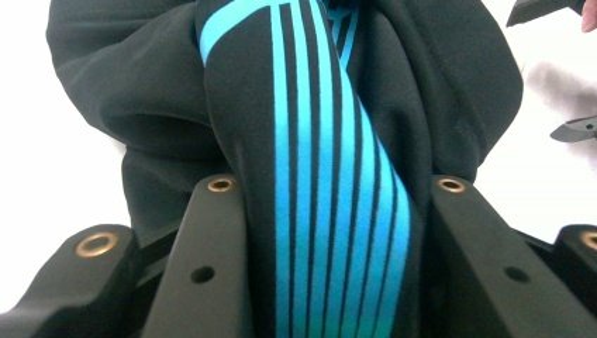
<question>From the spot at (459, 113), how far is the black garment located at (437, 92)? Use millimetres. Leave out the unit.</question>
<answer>10</answer>
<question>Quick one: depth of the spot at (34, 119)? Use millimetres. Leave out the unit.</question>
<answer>136</answer>
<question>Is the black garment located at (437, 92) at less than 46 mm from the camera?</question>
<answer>No</answer>
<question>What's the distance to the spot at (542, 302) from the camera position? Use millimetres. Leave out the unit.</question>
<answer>48</answer>
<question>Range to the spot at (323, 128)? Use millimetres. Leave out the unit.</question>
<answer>68</answer>
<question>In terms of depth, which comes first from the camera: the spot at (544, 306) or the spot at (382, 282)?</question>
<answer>spot at (544, 306)</answer>
